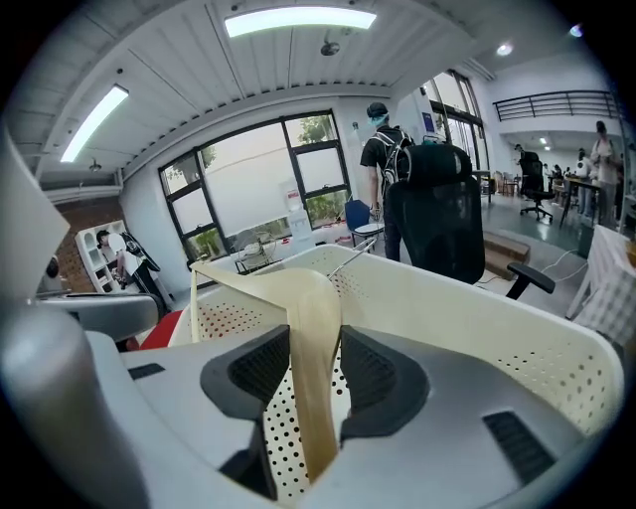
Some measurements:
Q: Is the surface at (253, 185) in excess of 4 m from the lens?
A: No
Q: If I'm looking through this camera, how far away is the surface at (229, 183) in m? Digits only.
A: 2.44
Q: If I'm looking through this camera, how far away is the surface at (351, 243) in m? Digits only.
A: 2.60
Q: Give me the direct distance from the surface at (300, 182) to the surface at (253, 185). (Unit: m) Digits only.
A: 0.87
Q: 1 m — is the surface at (277, 137) closer than that to the camera?
A: No
Q: What depth would a depth sensor at the camera report for the surface at (300, 182) in m? Digits only.
A: 2.65
